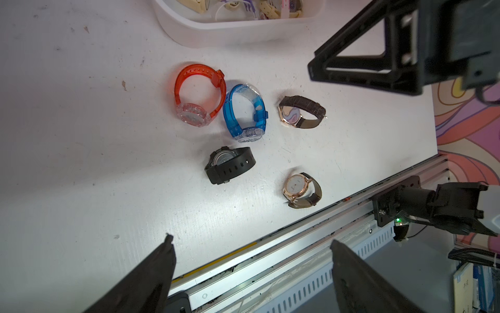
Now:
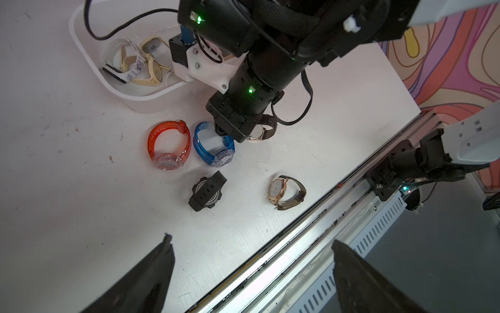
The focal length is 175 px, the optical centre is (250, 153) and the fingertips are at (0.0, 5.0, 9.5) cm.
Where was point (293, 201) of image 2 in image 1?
[305, 202]
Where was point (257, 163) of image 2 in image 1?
[282, 150]
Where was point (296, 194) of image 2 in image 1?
[308, 195]
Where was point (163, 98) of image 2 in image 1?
[208, 34]
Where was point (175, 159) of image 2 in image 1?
[204, 116]
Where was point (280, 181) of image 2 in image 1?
[302, 179]
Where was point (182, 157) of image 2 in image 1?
[212, 116]
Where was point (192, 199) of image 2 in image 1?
[212, 170]
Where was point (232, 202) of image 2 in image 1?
[246, 182]
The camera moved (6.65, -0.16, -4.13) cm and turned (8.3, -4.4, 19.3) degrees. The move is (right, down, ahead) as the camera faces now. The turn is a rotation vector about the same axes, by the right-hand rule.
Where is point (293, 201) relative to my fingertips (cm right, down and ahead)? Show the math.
In image 1: (305, 202)
Lens distortion: small
Without the rotation = (305, 202) rotated by (-8.3, 4.4, -19.3) degrees = (342, 207)
Shift in x = 342 - 293 = 49 px
Pixels from centre = 342 - 250 = 92 px
Depth = (focal length * move right - pixels from centre * move ahead) / shift = (175 * 6.65 - 92 * (-4.13)) / 49 = (1163.75 - (-379.96)) / 49 = 1543.71 / 49 = 31.5 cm
Right of the camera ≈ 7.7 cm
Down from the camera ≈ 8.0 cm
From the fingertips = (right, down, depth) - fingertips = (7.7, 8.0, 31.5) - (0.0, 5.0, 9.5) = (7.7, 3.0, 22.0) cm
Between the fingers? no
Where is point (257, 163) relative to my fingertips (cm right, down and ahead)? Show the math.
In image 1: (282, 150)
Lens distortion: small
Without the rotation = (282, 150) rotated by (-8.3, 4.4, -19.3) degrees = (297, 162)
Shift in x = 297 - 257 = 40 px
Pixels from centre = 297 - 250 = 47 px
Depth = (focal length * move right - pixels from centre * move ahead) / shift = (175 * 6.65 - 47 * (-4.13)) / 40 = (1163.75 - (-194.11)) / 40 = 1357.86 / 40 = 33.9 cm
Right of the camera = (x - centre x) * depth / focal length = (257 - 250) * 33.9 / 175 = 1.4 cm
Down from the camera = (y - centre y) * depth / focal length = (163 - 153) * 33.9 / 175 = 1.9 cm
From the fingertips = (right, down, depth) - fingertips = (1.4, 1.9, 33.9) - (0.0, 5.0, 9.5) = (1.4, -3.1, 24.4) cm
Between the fingers? no
